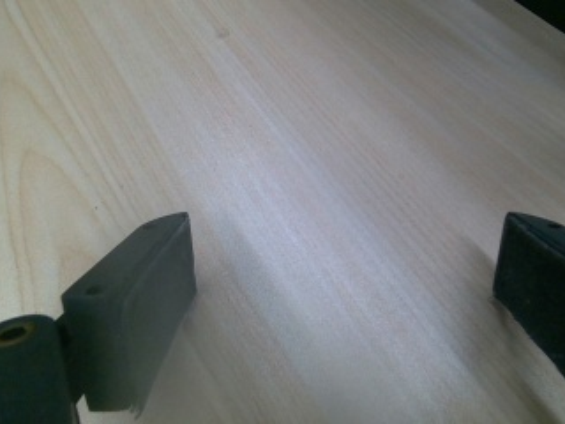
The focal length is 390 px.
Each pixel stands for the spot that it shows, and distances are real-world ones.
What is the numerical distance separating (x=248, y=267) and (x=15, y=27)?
0.492ft

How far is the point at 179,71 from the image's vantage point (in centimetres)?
14.8

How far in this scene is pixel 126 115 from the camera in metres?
0.139

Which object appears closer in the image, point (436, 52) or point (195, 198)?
point (195, 198)

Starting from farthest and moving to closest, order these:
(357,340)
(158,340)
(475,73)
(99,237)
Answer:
1. (475,73)
2. (99,237)
3. (357,340)
4. (158,340)

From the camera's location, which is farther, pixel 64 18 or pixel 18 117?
pixel 64 18

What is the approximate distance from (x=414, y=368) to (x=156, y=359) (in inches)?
2.33

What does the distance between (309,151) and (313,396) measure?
7.2 centimetres

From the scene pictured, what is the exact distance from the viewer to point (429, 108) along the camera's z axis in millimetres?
130

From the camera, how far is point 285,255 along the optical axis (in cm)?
10.8

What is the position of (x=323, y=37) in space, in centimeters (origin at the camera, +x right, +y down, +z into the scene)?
(1.7, -6.9, 15.1)

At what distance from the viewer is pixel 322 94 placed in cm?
13.7

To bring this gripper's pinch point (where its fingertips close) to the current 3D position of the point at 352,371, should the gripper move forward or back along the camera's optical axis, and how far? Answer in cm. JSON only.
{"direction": "back", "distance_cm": 1.9}

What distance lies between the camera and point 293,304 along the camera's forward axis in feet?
0.333

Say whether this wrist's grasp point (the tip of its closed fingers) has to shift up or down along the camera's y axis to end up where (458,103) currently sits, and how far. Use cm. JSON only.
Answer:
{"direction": "up", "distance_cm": 4.4}

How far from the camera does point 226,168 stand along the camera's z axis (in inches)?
4.89

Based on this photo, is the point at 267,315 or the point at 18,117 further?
the point at 18,117

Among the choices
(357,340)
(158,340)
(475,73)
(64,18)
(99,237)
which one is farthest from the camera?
(64,18)

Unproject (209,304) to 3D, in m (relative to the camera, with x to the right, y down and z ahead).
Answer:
(-0.019, 0.025, 0.104)

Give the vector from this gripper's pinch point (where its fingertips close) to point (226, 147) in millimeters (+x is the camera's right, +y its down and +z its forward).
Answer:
(-35, -28, 17)

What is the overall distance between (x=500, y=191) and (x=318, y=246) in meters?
0.058

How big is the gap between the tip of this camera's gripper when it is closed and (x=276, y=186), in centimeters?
2.5

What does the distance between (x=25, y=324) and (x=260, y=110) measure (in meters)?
0.096

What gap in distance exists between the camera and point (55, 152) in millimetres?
132

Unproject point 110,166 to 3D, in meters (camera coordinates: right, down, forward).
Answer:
(-0.055, -0.015, 0.128)

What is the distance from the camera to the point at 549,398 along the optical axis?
8.5cm

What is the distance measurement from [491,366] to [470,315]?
1.3cm
